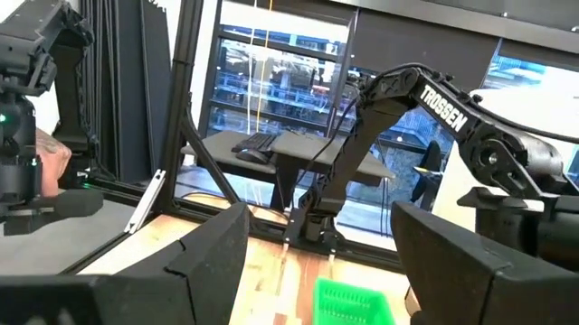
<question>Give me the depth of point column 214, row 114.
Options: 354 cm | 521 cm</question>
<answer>354 cm</answer>
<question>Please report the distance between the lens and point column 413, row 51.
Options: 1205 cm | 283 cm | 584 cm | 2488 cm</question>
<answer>283 cm</answer>
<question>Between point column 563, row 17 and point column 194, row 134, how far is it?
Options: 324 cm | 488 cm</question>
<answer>324 cm</answer>
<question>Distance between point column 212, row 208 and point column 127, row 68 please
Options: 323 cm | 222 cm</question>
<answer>222 cm</answer>
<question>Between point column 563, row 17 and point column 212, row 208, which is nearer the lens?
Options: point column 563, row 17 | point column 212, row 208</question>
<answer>point column 212, row 208</answer>
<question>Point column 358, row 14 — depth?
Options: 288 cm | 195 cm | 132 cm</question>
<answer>288 cm</answer>
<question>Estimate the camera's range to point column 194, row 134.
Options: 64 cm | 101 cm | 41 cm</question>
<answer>64 cm</answer>
